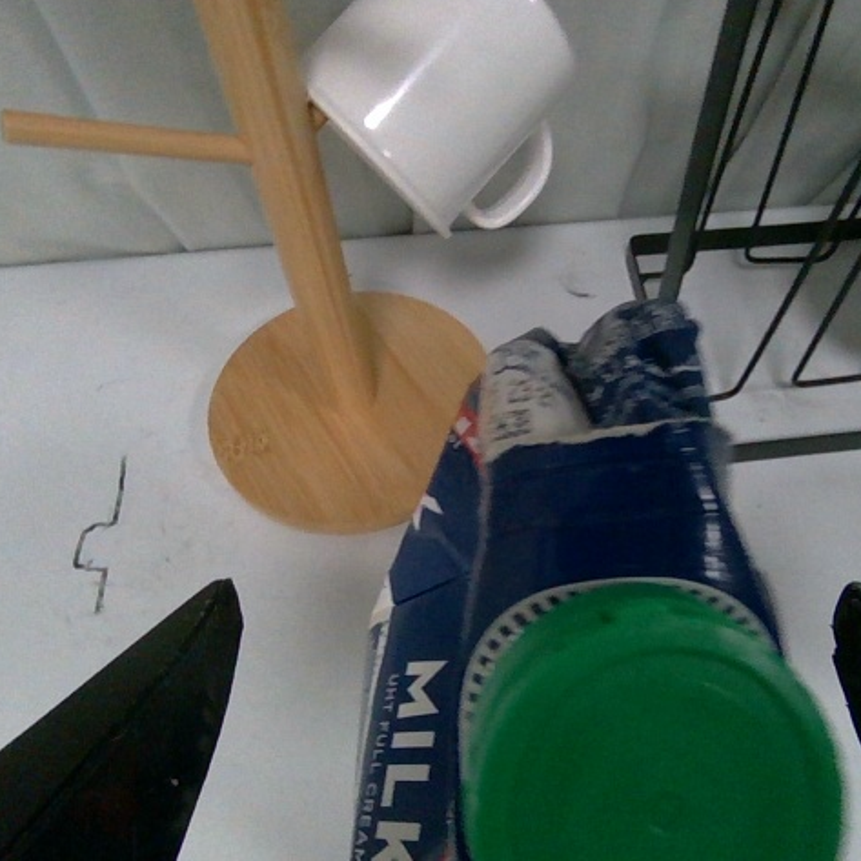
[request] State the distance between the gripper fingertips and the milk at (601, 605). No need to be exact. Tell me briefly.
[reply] The milk at (601, 605) lies roughly 2 in from the fingertips.
